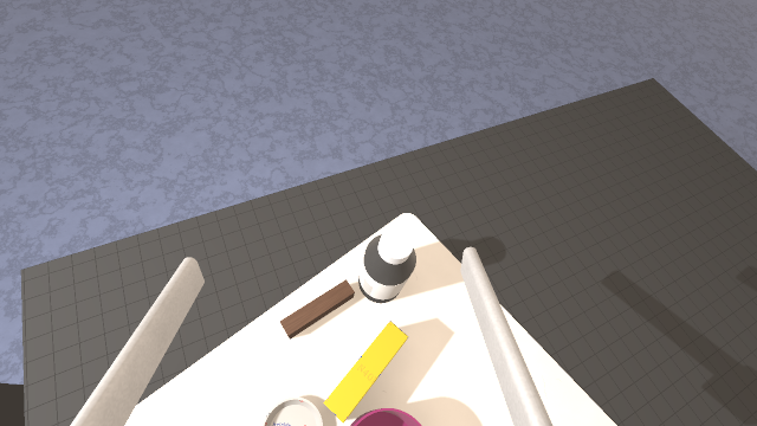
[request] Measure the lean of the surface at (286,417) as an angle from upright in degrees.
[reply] about 90°
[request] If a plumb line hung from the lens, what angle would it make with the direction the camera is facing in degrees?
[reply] about 30°
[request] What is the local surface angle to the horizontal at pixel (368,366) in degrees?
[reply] about 0°
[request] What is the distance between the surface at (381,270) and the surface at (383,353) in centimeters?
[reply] about 7 centimetres
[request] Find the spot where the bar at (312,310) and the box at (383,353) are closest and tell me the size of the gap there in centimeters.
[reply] about 5 centimetres
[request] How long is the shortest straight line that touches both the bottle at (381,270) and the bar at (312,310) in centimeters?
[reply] about 1 centimetre
